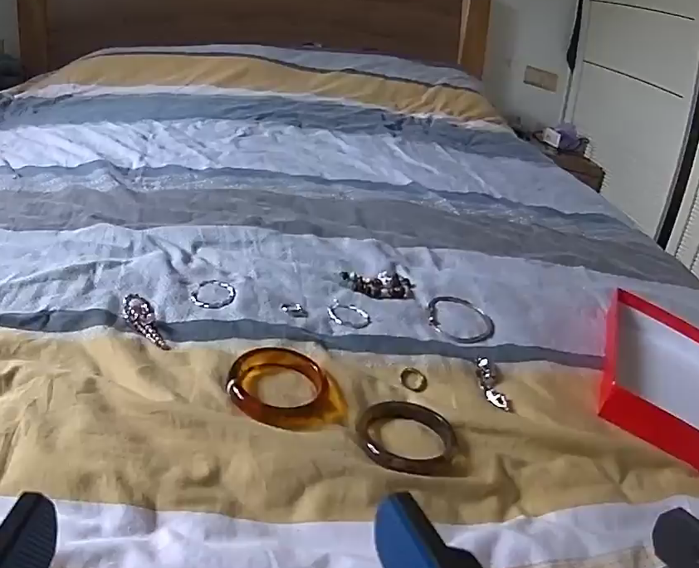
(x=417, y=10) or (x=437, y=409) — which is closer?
(x=437, y=409)

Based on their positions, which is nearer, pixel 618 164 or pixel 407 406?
pixel 407 406

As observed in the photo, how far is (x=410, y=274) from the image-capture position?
56.9 cm

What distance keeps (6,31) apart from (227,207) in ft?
5.92

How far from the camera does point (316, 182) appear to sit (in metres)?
0.79

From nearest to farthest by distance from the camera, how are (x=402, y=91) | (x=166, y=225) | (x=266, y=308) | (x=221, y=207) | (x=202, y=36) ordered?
(x=266, y=308), (x=166, y=225), (x=221, y=207), (x=402, y=91), (x=202, y=36)

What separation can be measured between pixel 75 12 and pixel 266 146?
1.35 meters

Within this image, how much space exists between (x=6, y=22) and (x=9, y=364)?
201.4 centimetres

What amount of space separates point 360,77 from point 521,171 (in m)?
0.71

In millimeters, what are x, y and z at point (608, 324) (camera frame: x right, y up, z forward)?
(301, -33, 532)

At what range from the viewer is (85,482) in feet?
0.85

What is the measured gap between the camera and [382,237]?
2.092ft

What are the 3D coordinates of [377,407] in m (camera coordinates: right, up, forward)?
(0.022, -0.090, 0.371)

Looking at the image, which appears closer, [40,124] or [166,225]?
[166,225]

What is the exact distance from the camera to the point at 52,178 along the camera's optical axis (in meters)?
0.69

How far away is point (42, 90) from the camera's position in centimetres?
127.8

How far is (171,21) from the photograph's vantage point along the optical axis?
5.555 ft

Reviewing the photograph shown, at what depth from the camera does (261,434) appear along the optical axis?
1.041ft

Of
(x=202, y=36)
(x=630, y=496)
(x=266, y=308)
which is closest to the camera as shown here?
(x=630, y=496)

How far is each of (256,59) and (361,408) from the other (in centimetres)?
144.1

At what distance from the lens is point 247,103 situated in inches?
49.53

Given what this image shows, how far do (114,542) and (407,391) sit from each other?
0.25m

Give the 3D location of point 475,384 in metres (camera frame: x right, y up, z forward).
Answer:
(0.111, -0.082, 0.427)
